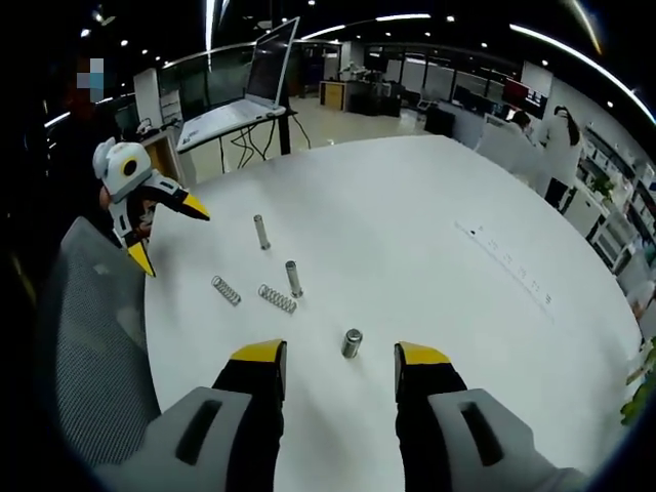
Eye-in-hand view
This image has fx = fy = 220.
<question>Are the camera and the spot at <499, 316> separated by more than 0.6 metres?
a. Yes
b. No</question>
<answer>b</answer>
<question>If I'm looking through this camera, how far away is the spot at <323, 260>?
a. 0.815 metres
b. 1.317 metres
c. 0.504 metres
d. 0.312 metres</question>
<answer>d</answer>
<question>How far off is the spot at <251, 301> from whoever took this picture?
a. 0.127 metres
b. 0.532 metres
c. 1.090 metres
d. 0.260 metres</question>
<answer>d</answer>
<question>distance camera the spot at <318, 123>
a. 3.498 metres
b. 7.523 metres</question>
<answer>a</answer>
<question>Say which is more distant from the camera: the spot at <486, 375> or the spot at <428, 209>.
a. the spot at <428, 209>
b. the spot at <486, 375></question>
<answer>a</answer>
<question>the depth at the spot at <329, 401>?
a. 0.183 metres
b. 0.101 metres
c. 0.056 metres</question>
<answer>a</answer>
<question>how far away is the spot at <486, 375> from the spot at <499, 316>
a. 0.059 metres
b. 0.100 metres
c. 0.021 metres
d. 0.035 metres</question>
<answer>b</answer>
